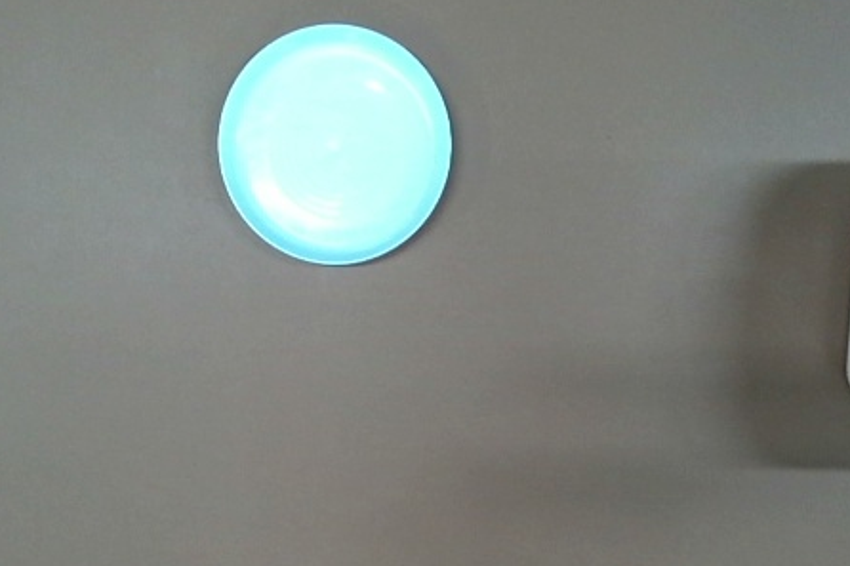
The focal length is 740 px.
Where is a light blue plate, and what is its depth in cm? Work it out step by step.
Pixel: (334, 132)
Edge pixels: (334, 25), (334, 263)
Size in pixels = 263 - 25 = 238 px
Actual size ≈ 18.4 cm
Distance from the camera = focal length * actual size / size in pixels = 740 * 18.4 / 238 = 57.2 cm
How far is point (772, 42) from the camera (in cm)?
58.7
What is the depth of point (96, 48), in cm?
59.1
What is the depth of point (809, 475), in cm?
63.7
